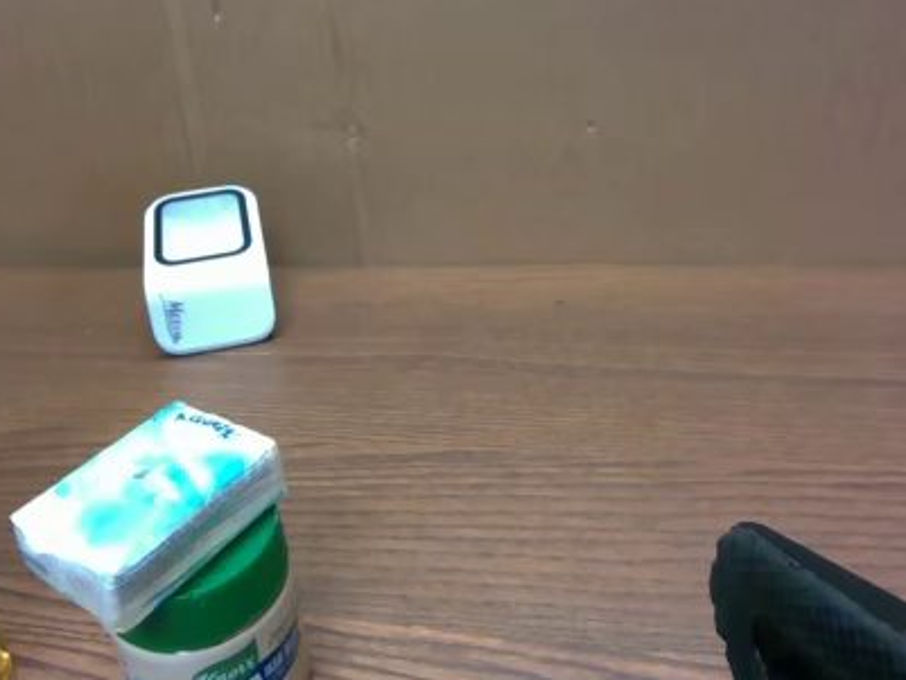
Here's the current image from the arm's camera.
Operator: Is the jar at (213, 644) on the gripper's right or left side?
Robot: left
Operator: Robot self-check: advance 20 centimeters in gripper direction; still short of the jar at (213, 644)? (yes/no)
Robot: no
